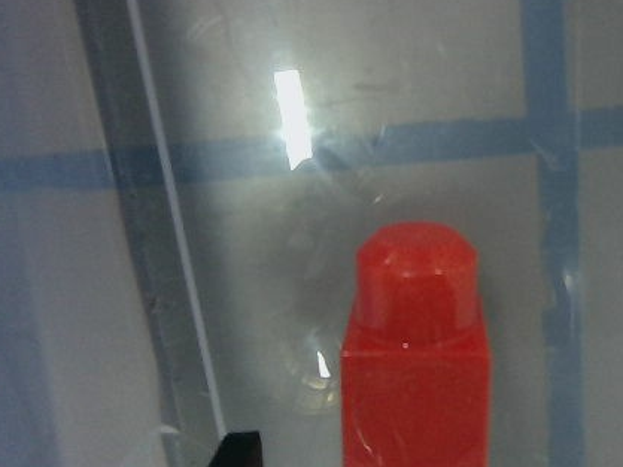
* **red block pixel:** (415, 382)
